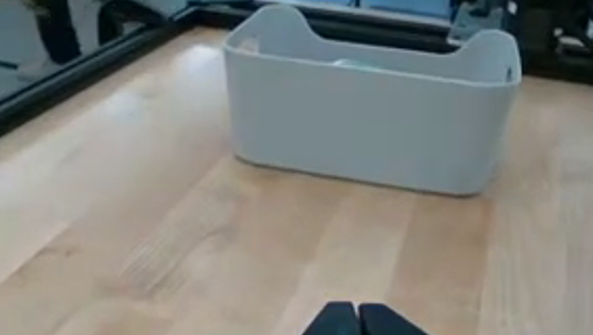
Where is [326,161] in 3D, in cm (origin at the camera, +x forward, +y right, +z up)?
(46.6, 2.1, 0.4)

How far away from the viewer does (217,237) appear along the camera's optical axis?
0.401m

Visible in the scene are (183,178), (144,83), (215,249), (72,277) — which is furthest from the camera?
(144,83)

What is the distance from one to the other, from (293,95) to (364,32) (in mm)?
326

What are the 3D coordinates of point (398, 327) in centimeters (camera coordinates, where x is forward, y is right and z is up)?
(9.4, 1.4, -2.2)

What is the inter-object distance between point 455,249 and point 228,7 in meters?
0.490

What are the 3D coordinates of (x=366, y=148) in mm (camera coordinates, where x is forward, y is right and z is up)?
(453, 47, 12)

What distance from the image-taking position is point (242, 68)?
0.446 meters

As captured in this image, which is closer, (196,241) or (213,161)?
(196,241)

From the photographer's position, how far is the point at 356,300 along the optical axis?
0.356m

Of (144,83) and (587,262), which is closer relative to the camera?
(587,262)

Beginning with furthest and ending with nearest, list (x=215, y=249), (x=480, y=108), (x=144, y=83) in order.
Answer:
(x=144, y=83) > (x=480, y=108) > (x=215, y=249)

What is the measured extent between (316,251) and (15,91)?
288mm

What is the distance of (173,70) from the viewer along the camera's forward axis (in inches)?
25.51

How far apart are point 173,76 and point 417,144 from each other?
276mm

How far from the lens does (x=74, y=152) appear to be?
1.585 feet

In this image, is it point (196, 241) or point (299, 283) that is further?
point (196, 241)

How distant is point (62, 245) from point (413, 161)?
226 mm

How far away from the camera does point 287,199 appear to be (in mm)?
445

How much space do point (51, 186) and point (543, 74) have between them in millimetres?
494

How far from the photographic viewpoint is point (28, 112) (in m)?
0.528

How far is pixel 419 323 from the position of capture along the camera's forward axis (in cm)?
34.2

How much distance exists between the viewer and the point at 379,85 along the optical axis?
428 mm
